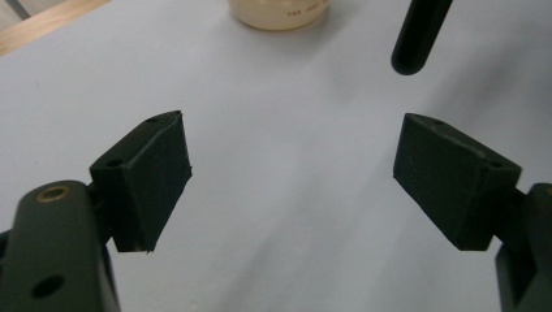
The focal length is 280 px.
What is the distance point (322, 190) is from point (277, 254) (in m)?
0.05

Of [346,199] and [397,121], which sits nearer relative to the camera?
[346,199]

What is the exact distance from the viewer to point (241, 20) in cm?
27.5

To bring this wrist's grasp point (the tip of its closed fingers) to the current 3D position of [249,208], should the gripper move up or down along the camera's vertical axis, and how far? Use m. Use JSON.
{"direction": "down", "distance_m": 0.026}

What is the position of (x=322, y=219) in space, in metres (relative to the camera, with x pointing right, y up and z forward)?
(0.028, -0.037, 0.165)

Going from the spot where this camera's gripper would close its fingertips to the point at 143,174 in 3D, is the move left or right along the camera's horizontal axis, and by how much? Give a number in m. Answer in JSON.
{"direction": "left", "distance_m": 0.046}

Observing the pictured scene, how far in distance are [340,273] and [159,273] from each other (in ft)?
0.32

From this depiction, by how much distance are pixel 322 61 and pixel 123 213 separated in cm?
20.7

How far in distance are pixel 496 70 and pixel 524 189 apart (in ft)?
0.35

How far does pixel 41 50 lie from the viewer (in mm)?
270

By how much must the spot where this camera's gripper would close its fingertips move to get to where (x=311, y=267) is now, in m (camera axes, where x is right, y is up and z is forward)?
(0.009, -0.053, 0.039)

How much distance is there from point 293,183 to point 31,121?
21.4 cm

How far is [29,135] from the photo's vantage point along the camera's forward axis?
0.704ft

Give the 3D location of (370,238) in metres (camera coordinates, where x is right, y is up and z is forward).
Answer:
(0.054, -0.047, 0.157)

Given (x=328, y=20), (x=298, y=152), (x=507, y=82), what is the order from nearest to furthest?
(x=298, y=152)
(x=507, y=82)
(x=328, y=20)

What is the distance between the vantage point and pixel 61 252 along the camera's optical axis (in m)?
0.05

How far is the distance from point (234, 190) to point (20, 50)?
0.889 ft

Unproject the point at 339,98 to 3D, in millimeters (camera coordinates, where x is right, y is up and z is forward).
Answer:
(49, 44, 215)

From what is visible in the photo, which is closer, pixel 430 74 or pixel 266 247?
pixel 266 247

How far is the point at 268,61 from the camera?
242 millimetres

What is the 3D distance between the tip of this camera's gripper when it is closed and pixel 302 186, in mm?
67

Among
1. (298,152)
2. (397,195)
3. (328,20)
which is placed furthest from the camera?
(328,20)

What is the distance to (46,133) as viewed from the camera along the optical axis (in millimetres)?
215

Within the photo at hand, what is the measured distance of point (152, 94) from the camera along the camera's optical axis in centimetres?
23.0

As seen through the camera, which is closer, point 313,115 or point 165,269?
point 165,269

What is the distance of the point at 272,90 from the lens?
22.4 cm

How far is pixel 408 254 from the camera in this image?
151 millimetres
